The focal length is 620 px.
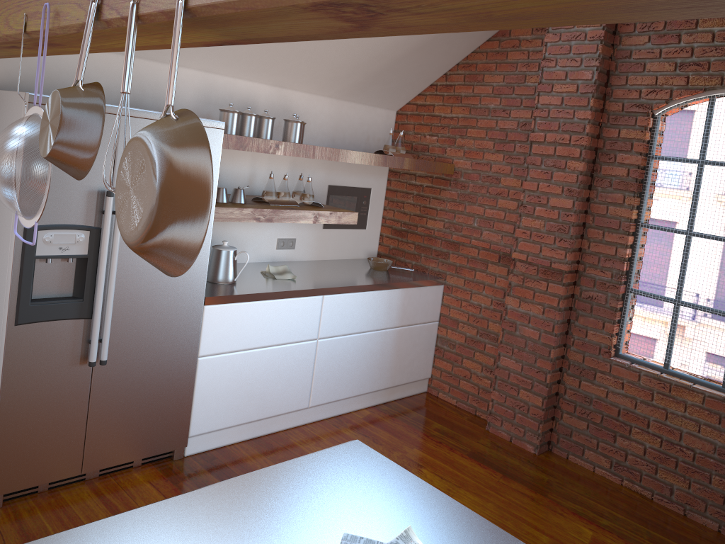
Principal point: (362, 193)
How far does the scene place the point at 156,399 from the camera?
10.1 feet

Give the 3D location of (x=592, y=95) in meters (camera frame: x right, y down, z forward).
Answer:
(1.37, -0.59, 3.71)

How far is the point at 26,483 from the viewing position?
8.89 ft

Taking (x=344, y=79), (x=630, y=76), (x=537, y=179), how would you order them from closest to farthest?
1. (x=630, y=76)
2. (x=537, y=179)
3. (x=344, y=79)

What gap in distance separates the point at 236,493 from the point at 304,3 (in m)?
1.16

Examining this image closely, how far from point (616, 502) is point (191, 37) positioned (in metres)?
3.44

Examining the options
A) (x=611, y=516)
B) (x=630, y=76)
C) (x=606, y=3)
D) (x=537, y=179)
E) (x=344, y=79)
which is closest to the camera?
(x=606, y=3)

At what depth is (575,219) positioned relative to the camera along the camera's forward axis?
3755 millimetres

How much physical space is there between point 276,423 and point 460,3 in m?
3.46

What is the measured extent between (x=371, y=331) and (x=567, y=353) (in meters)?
1.24

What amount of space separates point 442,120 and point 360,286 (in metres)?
1.47

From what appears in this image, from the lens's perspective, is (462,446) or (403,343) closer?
(462,446)

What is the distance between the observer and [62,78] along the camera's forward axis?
3258mm

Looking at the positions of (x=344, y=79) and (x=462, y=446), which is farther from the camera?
(x=344, y=79)

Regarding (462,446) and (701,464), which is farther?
(462,446)

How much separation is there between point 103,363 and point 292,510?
175 cm

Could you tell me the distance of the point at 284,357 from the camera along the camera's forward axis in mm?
3635

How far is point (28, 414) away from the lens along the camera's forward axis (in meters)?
2.68

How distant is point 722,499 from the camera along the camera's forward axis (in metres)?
3.23

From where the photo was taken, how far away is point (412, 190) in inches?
191

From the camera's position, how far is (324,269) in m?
4.34

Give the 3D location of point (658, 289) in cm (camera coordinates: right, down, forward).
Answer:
(319, 103, 671)

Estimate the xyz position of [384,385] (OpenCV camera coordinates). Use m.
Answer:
(0.15, 1.32, 4.28)
